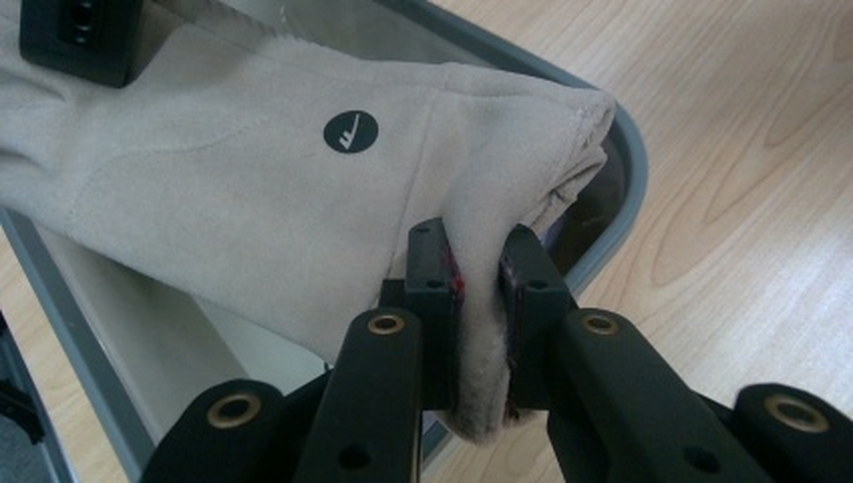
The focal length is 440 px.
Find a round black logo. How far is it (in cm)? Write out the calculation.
Location: (351, 133)
Edges: (324, 131), (377, 131)
Apparent size = 377 − 324 = 53 px
Real size ≈ 1.8 cm
Distance = focal length × real size ÷ apparent size = 440 × 1.8 ÷ 53 = 14.9 cm
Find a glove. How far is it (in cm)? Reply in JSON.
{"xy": [246, 174], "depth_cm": 14.0}
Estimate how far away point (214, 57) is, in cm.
16.3
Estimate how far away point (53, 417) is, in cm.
25.7
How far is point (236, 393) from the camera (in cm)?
6.0
